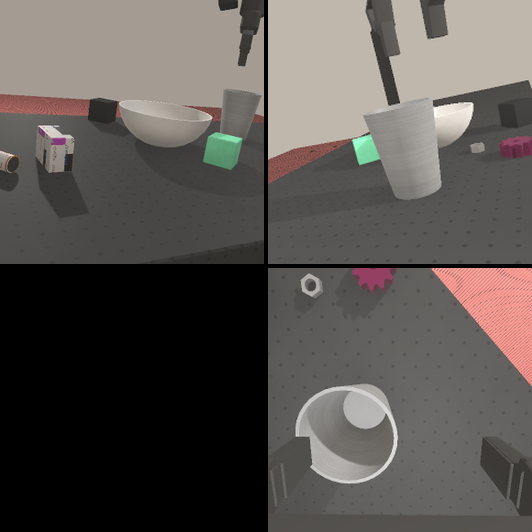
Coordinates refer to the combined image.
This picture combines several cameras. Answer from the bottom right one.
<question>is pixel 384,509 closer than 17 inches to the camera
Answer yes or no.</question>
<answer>yes</answer>
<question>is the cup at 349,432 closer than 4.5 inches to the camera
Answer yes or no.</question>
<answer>no</answer>
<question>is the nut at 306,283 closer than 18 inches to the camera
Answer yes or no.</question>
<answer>yes</answer>
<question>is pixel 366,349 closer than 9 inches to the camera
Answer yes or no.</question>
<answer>no</answer>
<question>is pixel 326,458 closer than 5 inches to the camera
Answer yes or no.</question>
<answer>no</answer>
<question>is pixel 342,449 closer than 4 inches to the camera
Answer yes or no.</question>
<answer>no</answer>
